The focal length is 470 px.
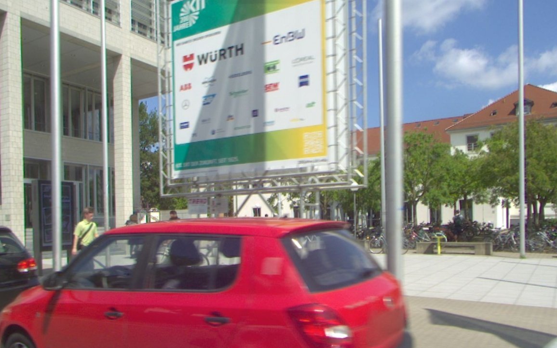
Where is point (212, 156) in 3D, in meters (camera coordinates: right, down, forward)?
(-1.10, -0.27, 7.92)

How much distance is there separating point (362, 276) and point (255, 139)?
465 centimetres

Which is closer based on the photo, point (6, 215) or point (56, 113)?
point (56, 113)

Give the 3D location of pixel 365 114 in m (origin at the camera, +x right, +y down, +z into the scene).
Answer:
(1.30, -0.84, 7.33)

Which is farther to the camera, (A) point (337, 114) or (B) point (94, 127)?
(B) point (94, 127)

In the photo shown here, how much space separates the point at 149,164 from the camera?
236ft

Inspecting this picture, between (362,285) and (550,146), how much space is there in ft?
88.5

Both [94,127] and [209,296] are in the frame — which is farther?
[94,127]

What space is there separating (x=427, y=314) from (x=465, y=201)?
114 feet

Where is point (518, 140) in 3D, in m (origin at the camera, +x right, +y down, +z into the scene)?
(11.13, -1.43, 22.91)

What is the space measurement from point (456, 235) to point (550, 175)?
5.32 meters

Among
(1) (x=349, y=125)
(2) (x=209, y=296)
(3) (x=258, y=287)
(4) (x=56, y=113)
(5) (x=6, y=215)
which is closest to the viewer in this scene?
(3) (x=258, y=287)

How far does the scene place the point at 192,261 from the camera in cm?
348

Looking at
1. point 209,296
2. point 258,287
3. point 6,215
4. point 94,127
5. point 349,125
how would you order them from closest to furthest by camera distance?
point 258,287 → point 209,296 → point 349,125 → point 6,215 → point 94,127

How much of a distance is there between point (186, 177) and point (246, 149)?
1.31 metres

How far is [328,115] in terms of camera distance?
22.8 ft

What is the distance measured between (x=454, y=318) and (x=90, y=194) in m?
23.5

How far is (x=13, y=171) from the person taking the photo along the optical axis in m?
17.3

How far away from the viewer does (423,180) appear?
2895cm

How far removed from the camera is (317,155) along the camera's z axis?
696cm

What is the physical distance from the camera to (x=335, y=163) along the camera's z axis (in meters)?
7.50

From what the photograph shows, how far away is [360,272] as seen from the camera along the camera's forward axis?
3671mm

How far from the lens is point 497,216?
143 feet
